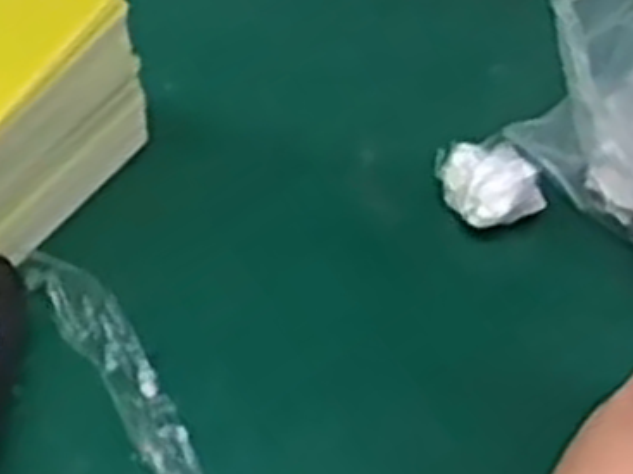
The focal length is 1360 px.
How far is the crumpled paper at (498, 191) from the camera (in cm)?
73.4
